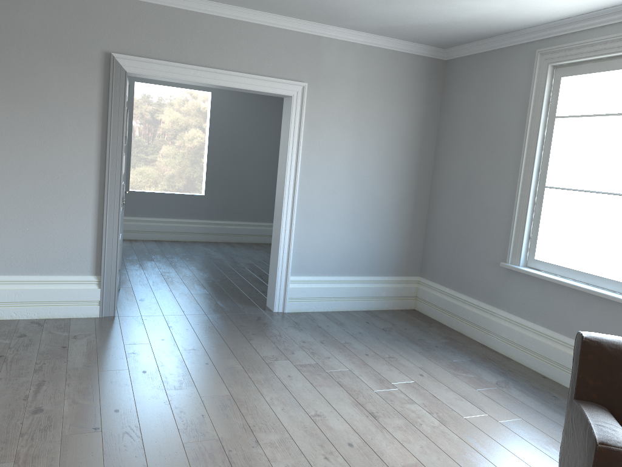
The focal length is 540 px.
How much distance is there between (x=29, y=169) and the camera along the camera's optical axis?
168 inches

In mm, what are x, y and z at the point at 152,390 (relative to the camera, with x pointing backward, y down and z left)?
(-3322, 990, 980)

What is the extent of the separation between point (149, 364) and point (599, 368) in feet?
9.03

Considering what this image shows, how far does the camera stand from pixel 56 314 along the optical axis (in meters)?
4.48

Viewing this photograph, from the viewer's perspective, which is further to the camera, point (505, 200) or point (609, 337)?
point (505, 200)

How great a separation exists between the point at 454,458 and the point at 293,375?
1.28 metres

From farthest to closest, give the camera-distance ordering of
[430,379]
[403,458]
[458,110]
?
[458,110] → [430,379] → [403,458]

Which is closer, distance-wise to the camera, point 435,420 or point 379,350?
point 435,420

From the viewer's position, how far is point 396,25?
4742 mm

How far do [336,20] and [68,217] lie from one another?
2.85 meters

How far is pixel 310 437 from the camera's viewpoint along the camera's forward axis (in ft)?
9.64

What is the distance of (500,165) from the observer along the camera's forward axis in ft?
15.8

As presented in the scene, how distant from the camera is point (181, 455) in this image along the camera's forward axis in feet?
8.68

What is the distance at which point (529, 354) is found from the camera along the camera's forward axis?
14.3ft

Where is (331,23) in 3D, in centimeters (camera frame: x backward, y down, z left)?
(-489, -187, -18)

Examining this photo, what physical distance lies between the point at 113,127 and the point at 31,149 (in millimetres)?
640

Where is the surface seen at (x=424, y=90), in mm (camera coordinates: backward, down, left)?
(-5547, -1437, -1167)

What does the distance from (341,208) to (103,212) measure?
222cm

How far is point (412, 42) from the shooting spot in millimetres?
5314

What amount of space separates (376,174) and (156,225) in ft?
14.7

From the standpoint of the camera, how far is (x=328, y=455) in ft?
9.12

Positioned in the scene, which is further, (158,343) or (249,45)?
(249,45)

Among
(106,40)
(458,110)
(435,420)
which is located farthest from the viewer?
(458,110)
